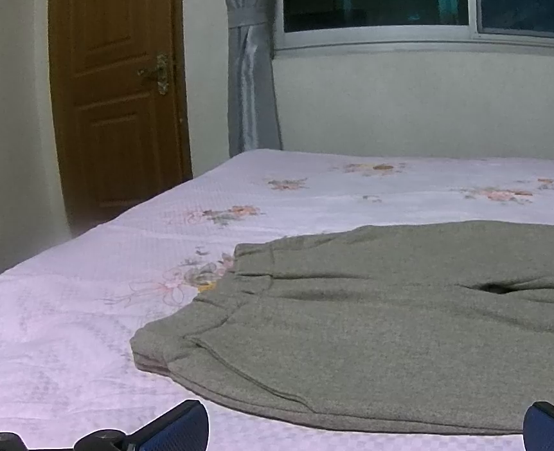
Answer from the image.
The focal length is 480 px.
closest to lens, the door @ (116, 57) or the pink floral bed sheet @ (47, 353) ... the pink floral bed sheet
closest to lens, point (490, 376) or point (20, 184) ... point (490, 376)
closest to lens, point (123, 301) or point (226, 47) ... point (123, 301)
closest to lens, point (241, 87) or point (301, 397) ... point (301, 397)
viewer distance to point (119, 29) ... 7.0 feet
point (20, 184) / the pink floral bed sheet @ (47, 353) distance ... 7.2 feet
